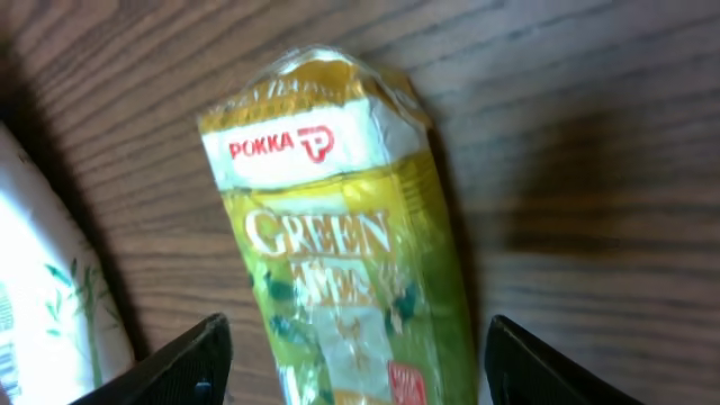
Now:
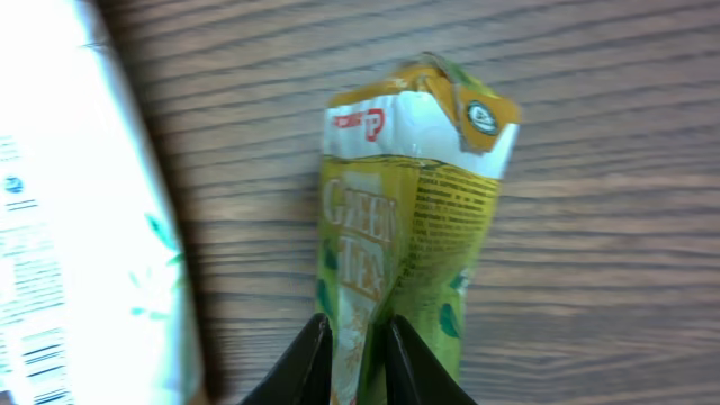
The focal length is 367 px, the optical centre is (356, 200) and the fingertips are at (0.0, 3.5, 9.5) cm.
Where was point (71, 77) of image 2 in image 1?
out of view
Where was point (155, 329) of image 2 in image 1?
[67, 344]
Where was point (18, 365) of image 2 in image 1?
out of view
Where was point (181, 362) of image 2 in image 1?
[92, 365]
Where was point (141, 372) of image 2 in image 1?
[60, 373]
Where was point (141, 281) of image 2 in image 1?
[53, 309]
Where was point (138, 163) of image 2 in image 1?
[31, 230]
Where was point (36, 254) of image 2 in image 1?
out of view
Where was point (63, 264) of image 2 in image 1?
out of view
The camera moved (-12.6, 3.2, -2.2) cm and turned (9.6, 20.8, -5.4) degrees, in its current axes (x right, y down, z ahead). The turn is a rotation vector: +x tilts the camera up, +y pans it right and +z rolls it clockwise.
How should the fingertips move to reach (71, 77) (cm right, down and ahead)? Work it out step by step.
Same point in image 1: out of view, so can't triangulate
Estimated depth ≈ 11.1 cm
Right of the camera ≈ -8.8 cm
Down from the camera ≈ -3.8 cm
From the fingertips = (right, down, depth) - fingertips = (-8.8, -3.8, 11.1) - (0.0, 3.5, 9.5) = (-8.8, -7.3, 1.6) cm
Would the fingertips close on that exact spot? no
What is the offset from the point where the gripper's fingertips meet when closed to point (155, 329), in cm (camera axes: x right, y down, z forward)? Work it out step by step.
Same point in image 1: (67, 344)
Lens distortion: small
With the camera's turn undone = (67, 344) rotated by (-9.6, -20.8, 5.4) degrees = (-353, 476)
Disparity in x = -353 - 155 = -508 px
Pixels from centre = -353 - 356 = -709 px
Depth = (focal length * move right - pixels from centre * move ahead) / disparity = (367 * (-12.6) - (-709) * (-2.2)) / (-508) = (-4624.2 - 1559.8) / (-508) = -6184 / (-508) = 12.2 cm
Right of the camera = (x - centre x) * depth / focal length = (155 - 356) * 12.2 / 367 = -6.7 cm
Down from the camera = (y - centre y) * depth / focal length = (329 - 200) * 12.2 / 367 = 4.3 cm
From the fingertips = (right, down, depth) - fingertips = (-6.7, 4.3, 12.2) - (0.0, 3.5, 9.5) = (-6.7, 0.8, 2.7) cm
Would the fingertips close on that exact spot? no
